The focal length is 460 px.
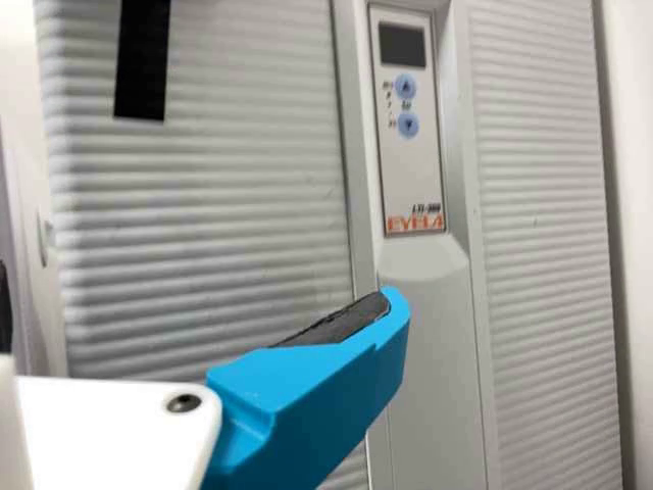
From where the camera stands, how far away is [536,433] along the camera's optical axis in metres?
0.230

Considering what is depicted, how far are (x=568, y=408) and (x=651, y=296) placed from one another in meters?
0.074

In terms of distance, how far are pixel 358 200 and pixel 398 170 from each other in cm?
2.6

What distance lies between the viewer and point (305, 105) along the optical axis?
190 millimetres

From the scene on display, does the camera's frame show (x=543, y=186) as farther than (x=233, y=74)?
Yes

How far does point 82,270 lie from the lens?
15.8 centimetres

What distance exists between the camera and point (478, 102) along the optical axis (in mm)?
221

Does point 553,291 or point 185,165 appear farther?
point 553,291

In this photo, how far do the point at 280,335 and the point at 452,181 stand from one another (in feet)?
0.350

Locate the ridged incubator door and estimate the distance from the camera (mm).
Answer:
(246, 204), 180 mm

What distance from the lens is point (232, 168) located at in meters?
0.178

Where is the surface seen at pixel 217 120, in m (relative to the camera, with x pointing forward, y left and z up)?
(0.176, 0.041, 0.047)

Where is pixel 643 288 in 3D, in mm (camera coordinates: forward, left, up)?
(244, -167, -23)

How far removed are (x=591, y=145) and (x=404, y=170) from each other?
0.109m

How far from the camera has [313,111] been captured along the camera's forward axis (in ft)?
0.629

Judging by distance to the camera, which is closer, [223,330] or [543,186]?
[223,330]

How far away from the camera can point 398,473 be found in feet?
0.678

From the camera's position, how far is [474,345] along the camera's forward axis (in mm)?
218

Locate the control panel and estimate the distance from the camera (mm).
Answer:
(413, 174), 211 mm
